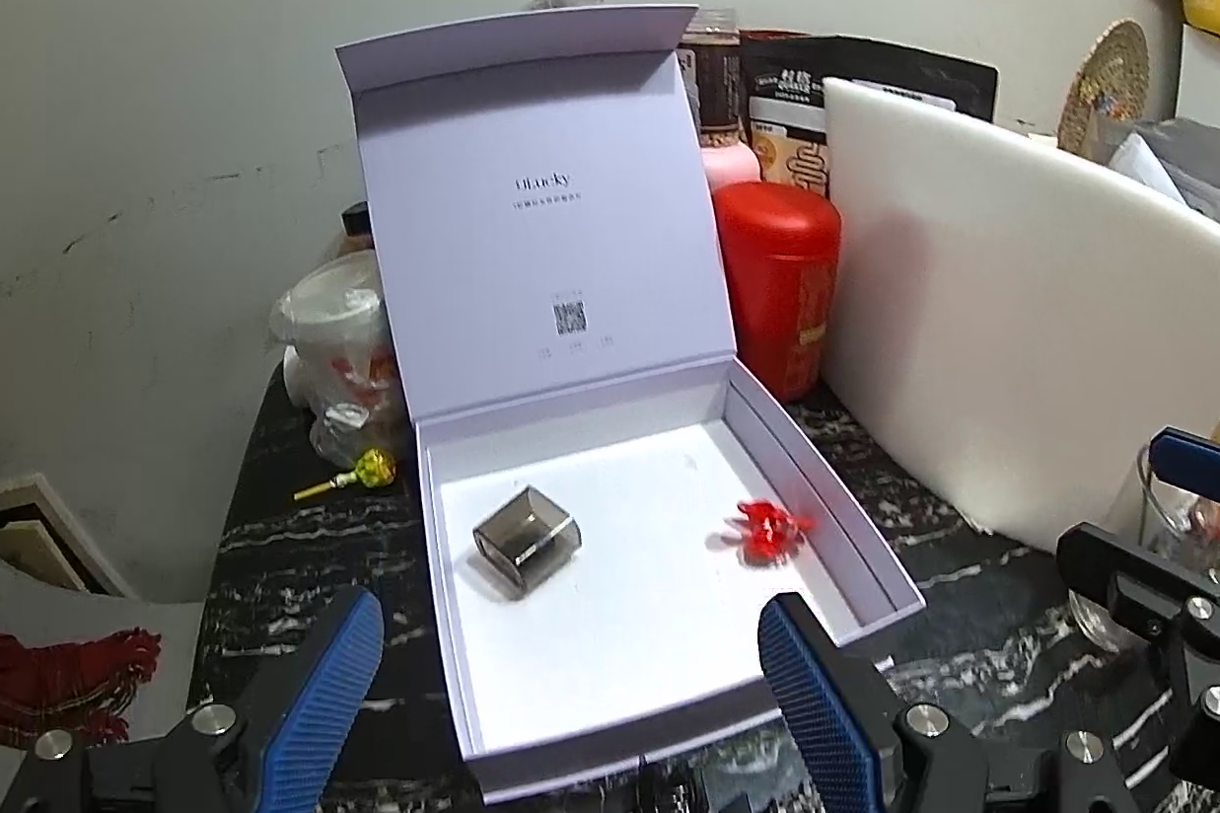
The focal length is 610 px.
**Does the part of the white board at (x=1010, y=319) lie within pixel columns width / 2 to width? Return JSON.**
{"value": "yes"}

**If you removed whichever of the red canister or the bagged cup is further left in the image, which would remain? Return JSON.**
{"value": "the red canister"}

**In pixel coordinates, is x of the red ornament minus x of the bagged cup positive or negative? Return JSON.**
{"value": "positive"}

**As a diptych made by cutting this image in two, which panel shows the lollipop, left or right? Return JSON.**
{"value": "left"}

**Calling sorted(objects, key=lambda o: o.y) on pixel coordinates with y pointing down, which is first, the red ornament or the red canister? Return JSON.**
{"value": "the red canister"}

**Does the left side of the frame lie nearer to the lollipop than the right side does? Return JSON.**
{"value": "yes"}

